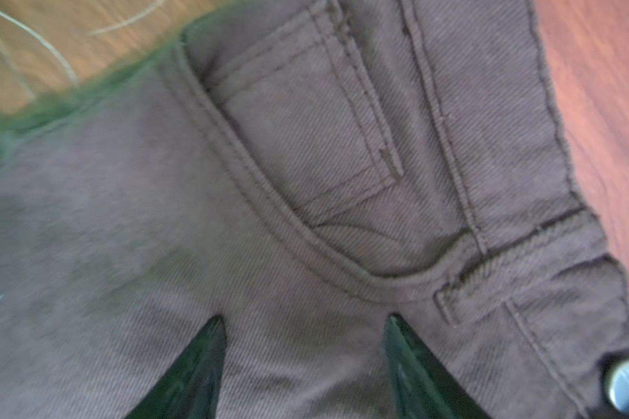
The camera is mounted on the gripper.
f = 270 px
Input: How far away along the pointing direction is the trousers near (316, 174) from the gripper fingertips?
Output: 1.8 centimeters
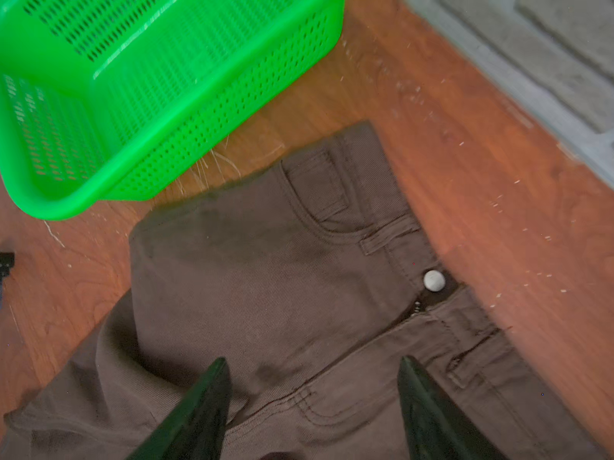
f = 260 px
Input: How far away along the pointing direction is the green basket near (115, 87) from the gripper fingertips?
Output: 32.2 centimeters
